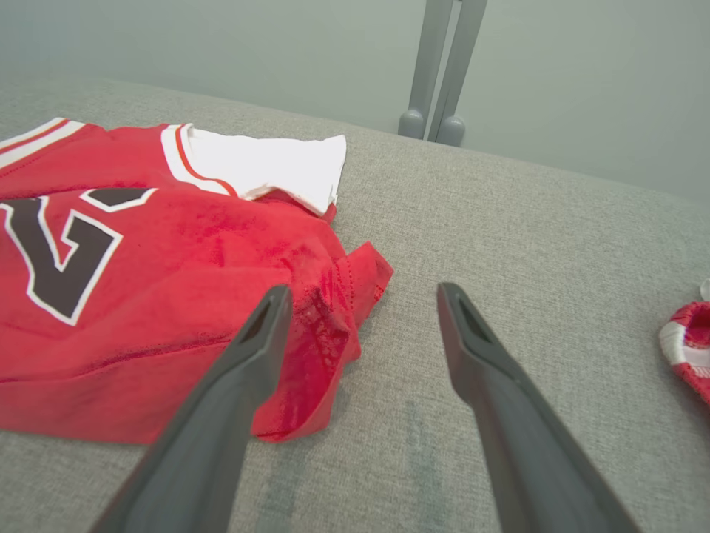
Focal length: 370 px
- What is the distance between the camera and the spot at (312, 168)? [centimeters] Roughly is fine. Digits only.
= 25
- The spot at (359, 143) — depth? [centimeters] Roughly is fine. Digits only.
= 31
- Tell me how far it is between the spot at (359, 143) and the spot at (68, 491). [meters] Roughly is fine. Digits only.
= 0.28
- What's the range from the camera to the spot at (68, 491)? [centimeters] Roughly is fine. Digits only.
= 13
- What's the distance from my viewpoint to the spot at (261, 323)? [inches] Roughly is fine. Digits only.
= 4
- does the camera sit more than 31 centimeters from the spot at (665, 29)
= yep
